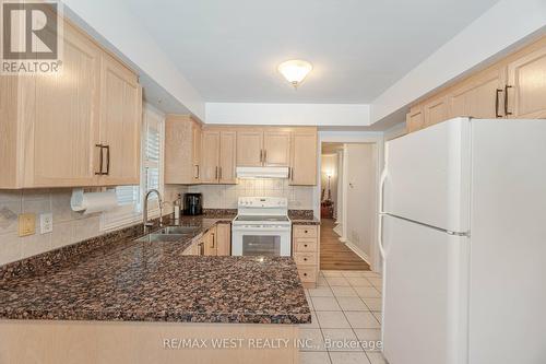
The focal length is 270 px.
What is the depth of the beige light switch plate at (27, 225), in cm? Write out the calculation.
Edge pixels: (26, 213), (26, 236)
Real size ≈ 11.7 cm
Apparent size = 236 − 213 = 23 px
Distance from the camera = focal length × real size / apparent size = 270 × 11.7 / 23 = 137.3 cm
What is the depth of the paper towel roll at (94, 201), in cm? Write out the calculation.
Edge pixels: (70, 201), (118, 202)
Real size ≈ 29.1 cm
Apparent size = √((118 − 70)² + (202 − 201)²) = 48 px
Distance from the camera = focal length × real size / apparent size = 270 × 29.1 / 48 = 163.7 cm
